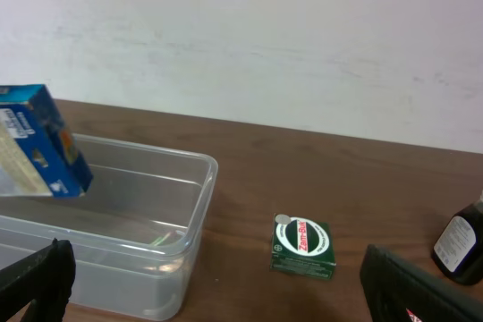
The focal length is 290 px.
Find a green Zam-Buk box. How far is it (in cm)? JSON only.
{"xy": [302, 249], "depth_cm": 29.2}
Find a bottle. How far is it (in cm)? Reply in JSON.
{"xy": [469, 249], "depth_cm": 28.3}
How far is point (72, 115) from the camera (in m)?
0.58
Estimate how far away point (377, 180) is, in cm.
46.6
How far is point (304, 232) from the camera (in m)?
0.31
